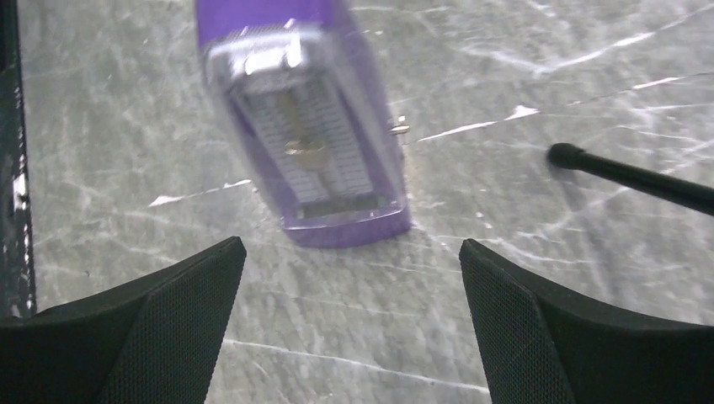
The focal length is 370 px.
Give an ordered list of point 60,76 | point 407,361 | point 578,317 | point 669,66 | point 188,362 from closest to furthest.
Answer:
point 578,317, point 188,362, point 407,361, point 669,66, point 60,76

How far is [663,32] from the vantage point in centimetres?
29.3

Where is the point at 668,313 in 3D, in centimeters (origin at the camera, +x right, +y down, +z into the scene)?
(21.9, 8.1, 26.0)

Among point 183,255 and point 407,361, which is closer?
point 407,361

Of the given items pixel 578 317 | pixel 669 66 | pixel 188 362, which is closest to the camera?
pixel 578 317

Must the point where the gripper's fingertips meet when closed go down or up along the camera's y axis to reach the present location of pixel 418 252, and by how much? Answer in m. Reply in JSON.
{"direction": "down", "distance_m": 0.021}

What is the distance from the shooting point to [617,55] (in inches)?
11.53

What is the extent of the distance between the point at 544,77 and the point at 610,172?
10.7 centimetres

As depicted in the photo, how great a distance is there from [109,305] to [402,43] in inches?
11.42

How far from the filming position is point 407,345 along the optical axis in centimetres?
26.8

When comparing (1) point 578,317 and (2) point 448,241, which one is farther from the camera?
(2) point 448,241

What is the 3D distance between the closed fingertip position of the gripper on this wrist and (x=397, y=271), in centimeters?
13.7

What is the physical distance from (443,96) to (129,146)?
0.880 feet

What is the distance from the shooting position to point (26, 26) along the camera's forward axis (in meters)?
0.34

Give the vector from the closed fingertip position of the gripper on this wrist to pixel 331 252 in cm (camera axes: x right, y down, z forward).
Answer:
(-1.9, 2.1, 13.4)

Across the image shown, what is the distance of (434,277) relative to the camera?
10.83 inches

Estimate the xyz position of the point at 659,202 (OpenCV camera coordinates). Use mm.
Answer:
(223, 2, 272)

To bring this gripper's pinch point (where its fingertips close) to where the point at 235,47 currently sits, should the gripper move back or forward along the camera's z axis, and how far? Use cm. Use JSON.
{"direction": "back", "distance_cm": 5.1}

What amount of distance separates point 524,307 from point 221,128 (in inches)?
11.11

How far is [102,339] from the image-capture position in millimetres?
70

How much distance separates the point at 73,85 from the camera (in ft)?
1.06

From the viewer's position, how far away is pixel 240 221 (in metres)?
0.29

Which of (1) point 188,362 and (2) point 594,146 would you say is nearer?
(1) point 188,362

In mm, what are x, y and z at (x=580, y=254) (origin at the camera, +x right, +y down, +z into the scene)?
(162, 40, 270)

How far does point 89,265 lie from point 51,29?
0.736 feet

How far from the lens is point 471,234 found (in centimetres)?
27.8

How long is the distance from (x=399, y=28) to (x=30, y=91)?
0.33 meters
